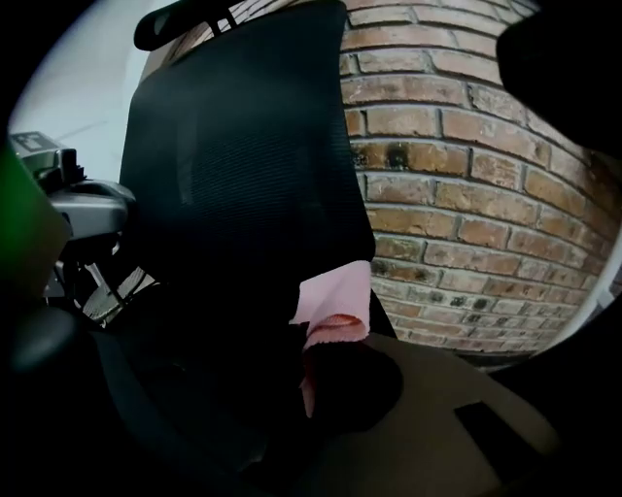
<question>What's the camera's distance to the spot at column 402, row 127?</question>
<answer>I'd say 17.7 centimeters.</answer>
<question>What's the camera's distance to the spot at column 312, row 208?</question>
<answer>I'd say 16.0 centimeters.</answer>
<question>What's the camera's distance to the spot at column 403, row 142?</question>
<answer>I'd say 18.8 centimeters.</answer>
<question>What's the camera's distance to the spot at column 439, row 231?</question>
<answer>I'd say 22.4 centimeters.</answer>
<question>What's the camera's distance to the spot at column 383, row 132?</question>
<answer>I'd say 19.5 centimeters.</answer>
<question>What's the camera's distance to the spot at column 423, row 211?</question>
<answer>I'd say 22.5 centimeters.</answer>
